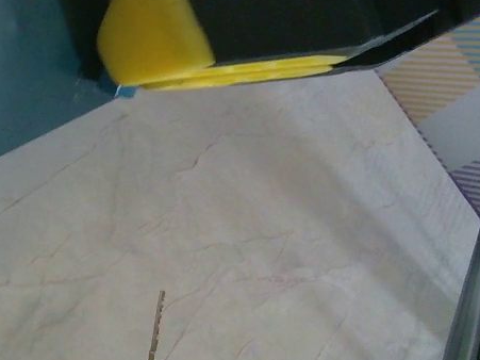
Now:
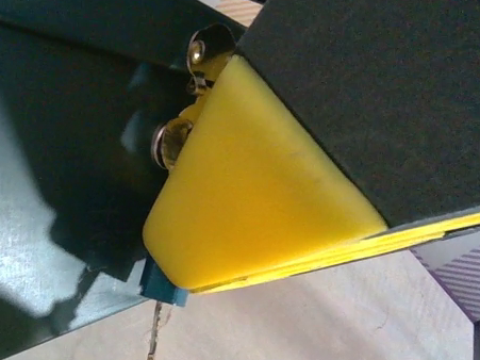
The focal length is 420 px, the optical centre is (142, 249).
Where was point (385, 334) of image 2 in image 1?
[391, 213]
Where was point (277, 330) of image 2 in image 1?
[290, 190]
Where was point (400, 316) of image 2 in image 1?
[409, 202]
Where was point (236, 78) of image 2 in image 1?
out of view
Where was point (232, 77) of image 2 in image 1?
out of view
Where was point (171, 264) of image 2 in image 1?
moved
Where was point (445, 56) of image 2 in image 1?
out of view
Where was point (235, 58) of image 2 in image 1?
out of view
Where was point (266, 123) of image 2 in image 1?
out of view
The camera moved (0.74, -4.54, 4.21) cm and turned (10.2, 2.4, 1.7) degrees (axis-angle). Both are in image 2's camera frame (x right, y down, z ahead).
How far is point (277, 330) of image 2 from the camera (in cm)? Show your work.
Match in image 1: (290, 190)
Lens distortion: small
Corrected for the turn = (290, 190) rotated by (-10.2, -2.4, -1.7) degrees = (268, 261)
Disparity in y = 261 - 330 = -69 px
Pixels from centre = 261 - 249 = 12 px
Depth = (focal length * move down - pixels from centre * move ahead) / disparity = (420 * (-4.54) - 12 * 4.21) / (-69) = (-1906.8 - 50.52) / (-69) = -1957.32 / (-69) = 28.4 cm
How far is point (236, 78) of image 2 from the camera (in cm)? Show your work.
Match in image 1: out of view, so can't triangulate
Depth by eye ≈ 6.3 cm
